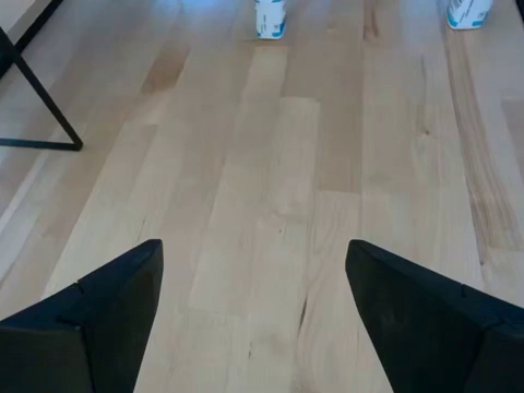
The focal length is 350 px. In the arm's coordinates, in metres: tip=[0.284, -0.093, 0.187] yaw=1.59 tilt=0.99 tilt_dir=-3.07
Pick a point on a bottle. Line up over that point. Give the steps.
Bottle: at (275, 16)
Going straight down, the gripper lands at: (259, 377)
Gap right in the image: about 0.049 m
Gap up in the image: about 0.421 m
Image right, in the arm's axes = (cos(yaw), sin(yaw)) = (cos(1.59), sin(1.59)) = (-0.019, 1.000)
Image up, in the arm's axes = (-sin(yaw), cos(yaw)) = (-1.000, -0.019)
Move = gap right * image right + gap up * image up = 0.049 * (-0.019, 1.000) + 0.421 * (-1.000, -0.019) = (-0.422, 0.041) m
New position = tip + move = (0.284, -0.093) + (-0.422, 0.041) = (-0.138, -0.052) m
Length of the move = sqrt((-0.422)^2 + 0.041^2) = 0.424 m
Lined up before moving (within 0.02 m)? 0.424 >= 0.02, so no
